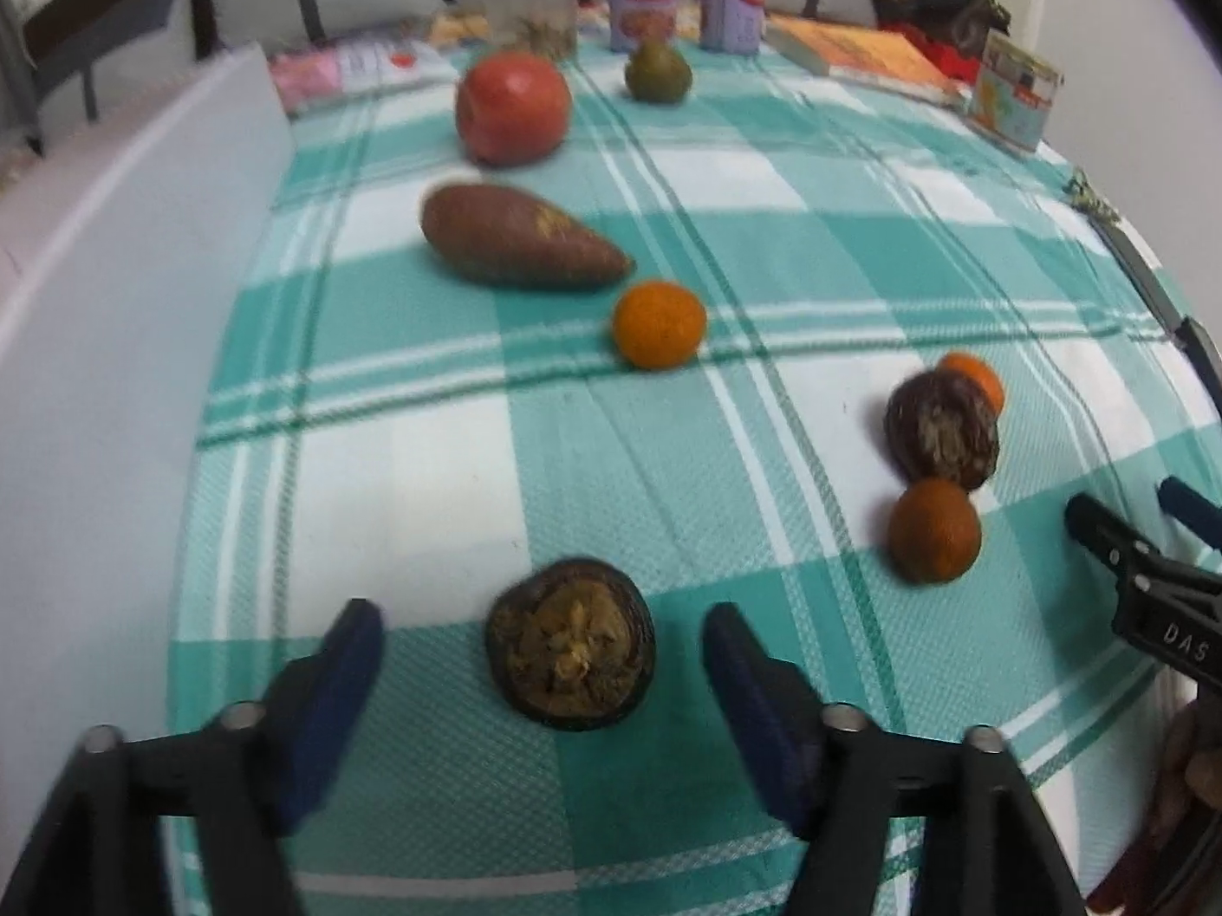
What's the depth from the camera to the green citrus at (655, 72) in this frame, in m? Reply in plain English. The distance from the camera to the green citrus at (655, 72) is 0.287 m.
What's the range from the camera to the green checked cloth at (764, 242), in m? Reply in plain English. The distance from the camera to the green checked cloth at (764, 242) is 0.218 m.
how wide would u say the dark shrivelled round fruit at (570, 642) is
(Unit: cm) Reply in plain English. Measured across, the dark shrivelled round fruit at (570, 642) comes to 3.9 cm.
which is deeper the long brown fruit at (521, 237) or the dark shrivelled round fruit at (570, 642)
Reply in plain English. From the camera's viewpoint, the farther of the long brown fruit at (521, 237) and the dark shrivelled round fruit at (570, 642) is the long brown fruit.
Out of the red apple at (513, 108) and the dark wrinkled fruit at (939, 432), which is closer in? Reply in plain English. When the red apple at (513, 108) and the dark wrinkled fruit at (939, 432) are compared by distance to the camera, the closer is the dark wrinkled fruit.
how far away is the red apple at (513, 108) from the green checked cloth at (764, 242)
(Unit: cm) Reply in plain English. As the crow flies, the green checked cloth at (764, 242) to the red apple at (513, 108) is 14.2 cm.
